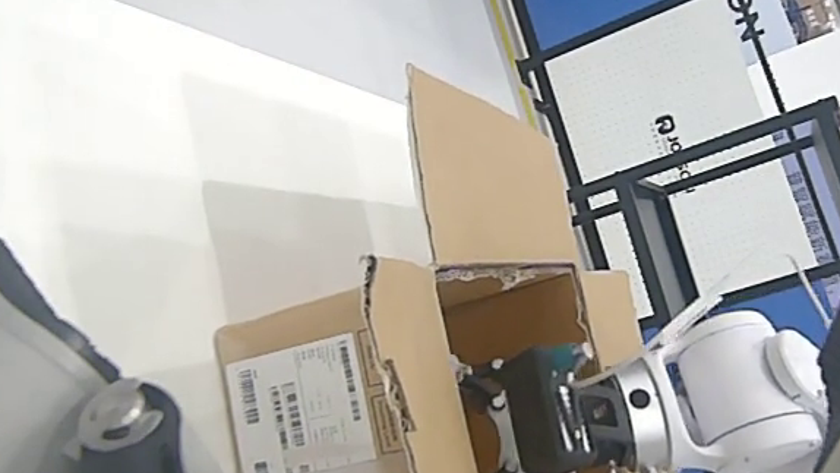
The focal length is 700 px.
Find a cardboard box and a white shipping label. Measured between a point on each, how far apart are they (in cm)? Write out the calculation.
Cardboard box: at (362, 445), depth ≈ 38.9 cm
White shipping label: at (303, 409), depth ≈ 41.0 cm
Offset across the image ≈ 4.2 cm
Depth offset = 41.0 − 38.9 = 2.1 cm
Total distance = √(offset across the image² + depth offset²) = √(4.2² + 2.1²) = 4.7 cm
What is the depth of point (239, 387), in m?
0.432
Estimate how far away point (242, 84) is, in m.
0.543
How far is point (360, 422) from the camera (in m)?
0.392
